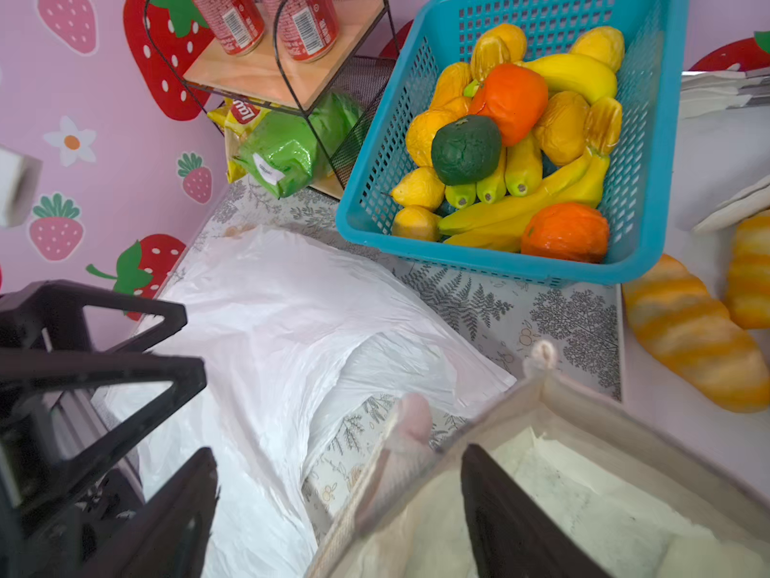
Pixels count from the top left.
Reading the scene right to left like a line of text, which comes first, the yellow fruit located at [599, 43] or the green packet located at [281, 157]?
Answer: the yellow fruit
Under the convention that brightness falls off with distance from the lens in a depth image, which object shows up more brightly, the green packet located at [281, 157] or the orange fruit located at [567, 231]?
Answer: the orange fruit
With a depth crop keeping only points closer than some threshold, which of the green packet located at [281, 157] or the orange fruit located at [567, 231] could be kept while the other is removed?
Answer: the orange fruit
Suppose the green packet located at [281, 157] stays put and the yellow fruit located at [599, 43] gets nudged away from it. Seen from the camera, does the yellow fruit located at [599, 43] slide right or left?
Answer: right
